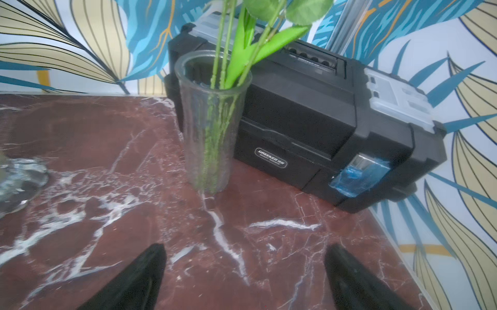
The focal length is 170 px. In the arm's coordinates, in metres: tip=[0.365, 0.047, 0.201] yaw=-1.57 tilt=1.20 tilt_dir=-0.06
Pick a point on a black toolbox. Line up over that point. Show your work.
Black toolbox: at (314, 136)
Where the gripper would land: (221, 292)
Offset right in the picture ≈ 0.108 m
Offset up in the picture ≈ 0.157 m
Picture right, in the arm's axes = (cos(yaw), sin(yaw)) = (cos(-1.57), sin(-1.57)) = (0.001, -1.000)
Picture up, in the arm's axes = (-sin(yaw), cos(yaw)) = (1.000, 0.001)
Move = offset right × picture right + offset up × picture up = 0.108 × (0.001, -1.000) + 0.157 × (1.000, 0.001) = (0.157, -0.108) m
Goal = tip + move = (0.365, 0.047) + (0.157, -0.108) = (0.522, -0.061) m
Length of the move = √(0.157² + (-0.108)²) = 0.191 m
Lined up before the move (within 0.02 m)? 0.191 ≥ 0.02, so no
